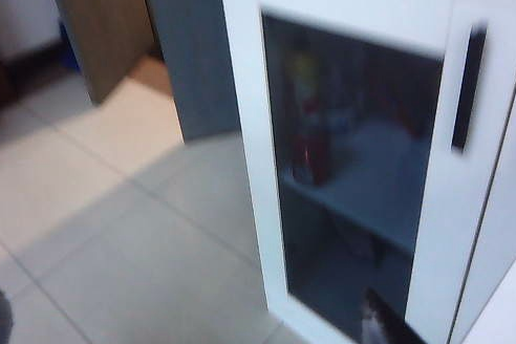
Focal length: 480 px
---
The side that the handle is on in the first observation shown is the right.
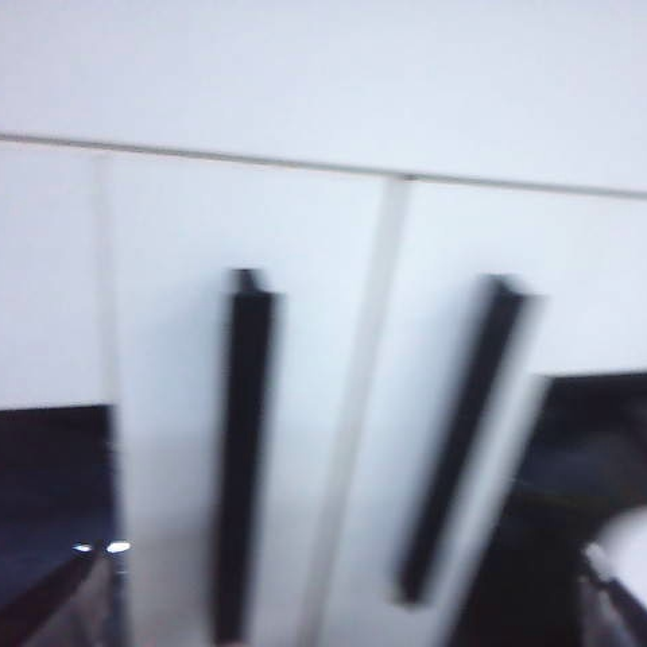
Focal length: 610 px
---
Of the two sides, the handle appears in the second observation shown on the right.
